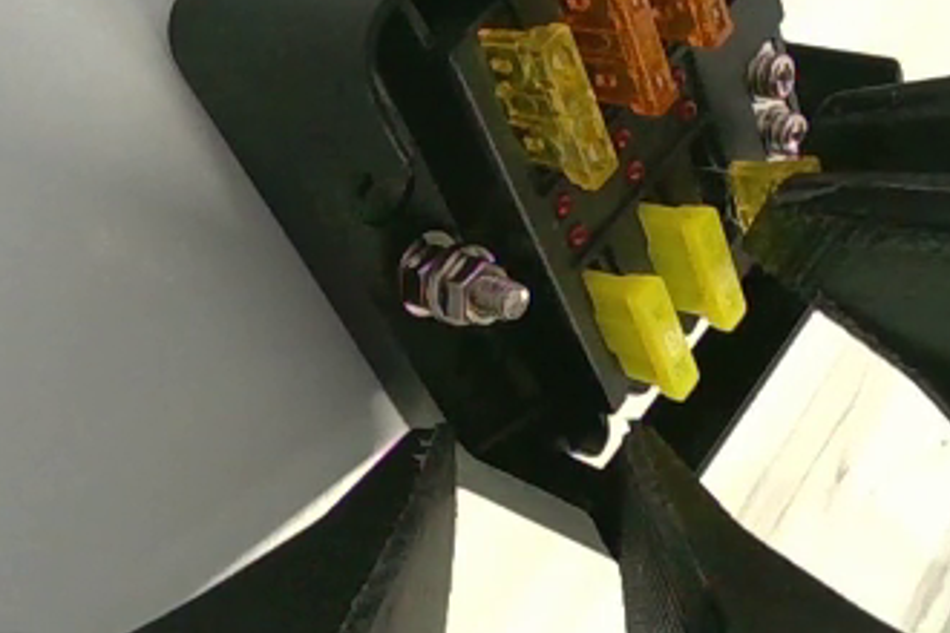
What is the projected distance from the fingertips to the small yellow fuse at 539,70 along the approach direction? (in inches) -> Estimated 0.6 inches.
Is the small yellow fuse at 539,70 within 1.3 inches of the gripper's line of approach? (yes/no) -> no
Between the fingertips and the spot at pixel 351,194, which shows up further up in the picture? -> The spot at pixel 351,194 is further up in the picture.
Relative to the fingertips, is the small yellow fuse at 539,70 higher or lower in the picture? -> The small yellow fuse at 539,70 is higher in the picture.
